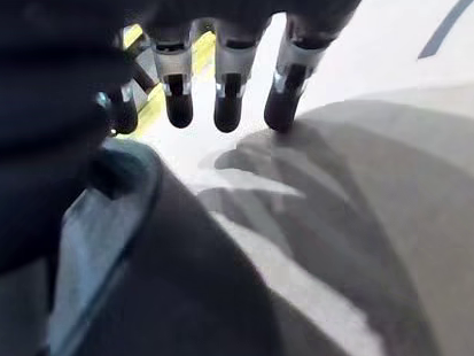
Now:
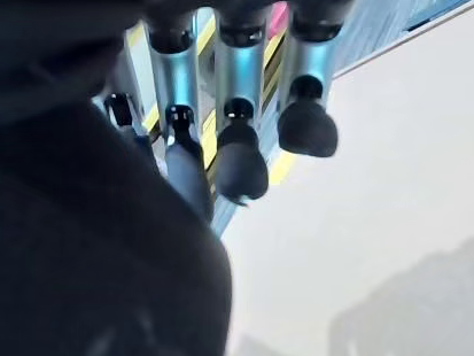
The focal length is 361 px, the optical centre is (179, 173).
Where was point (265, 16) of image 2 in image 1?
on the gripper
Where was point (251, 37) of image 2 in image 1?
on the gripper
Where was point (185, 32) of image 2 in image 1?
on the gripper
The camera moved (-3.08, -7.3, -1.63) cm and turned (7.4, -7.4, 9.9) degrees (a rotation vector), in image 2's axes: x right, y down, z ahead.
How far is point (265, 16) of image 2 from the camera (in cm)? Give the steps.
In image 1: it moves with the camera, so can't triangulate
Estimated depth ≈ 9.2 cm
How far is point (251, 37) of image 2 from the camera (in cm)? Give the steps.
In image 1: it moves with the camera, so can't triangulate
Estimated depth ≈ 10.3 cm
